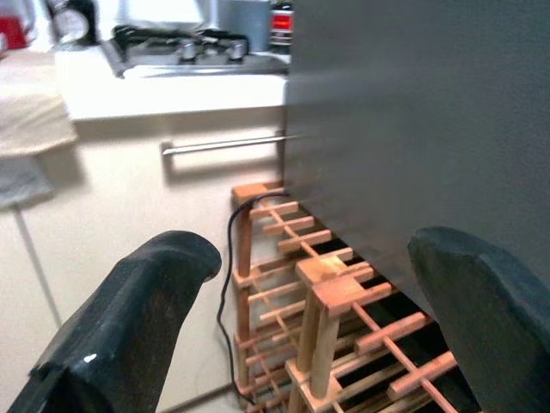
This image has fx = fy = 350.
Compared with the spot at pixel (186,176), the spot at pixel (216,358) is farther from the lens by two hundred fifty-four millimetres.
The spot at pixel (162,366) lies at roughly seventy-six millimetres from the camera.
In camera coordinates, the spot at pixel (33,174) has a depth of four hundred twenty-eight millimetres.
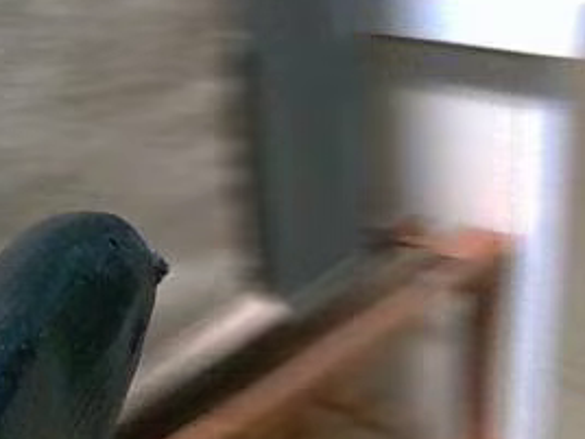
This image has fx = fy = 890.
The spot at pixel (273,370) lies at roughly four hundred fifty-six millimetres from the camera.
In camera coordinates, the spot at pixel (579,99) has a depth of five hundred twenty-four millimetres.
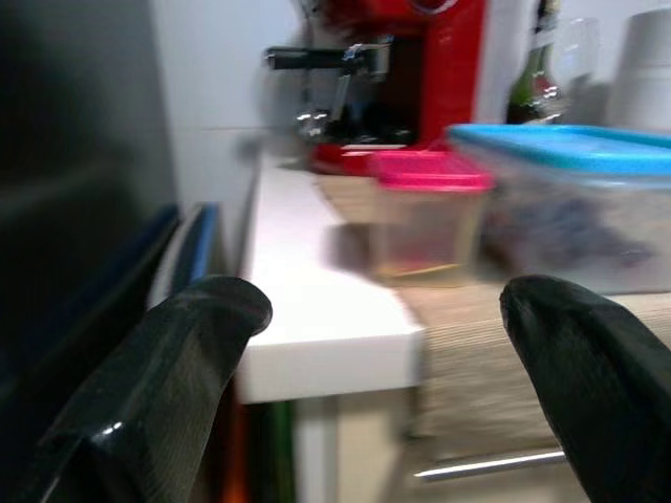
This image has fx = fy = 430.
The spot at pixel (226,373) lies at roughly ninety-one millimetres from the camera.
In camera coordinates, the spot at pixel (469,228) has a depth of two hundred forty-seven millimetres.
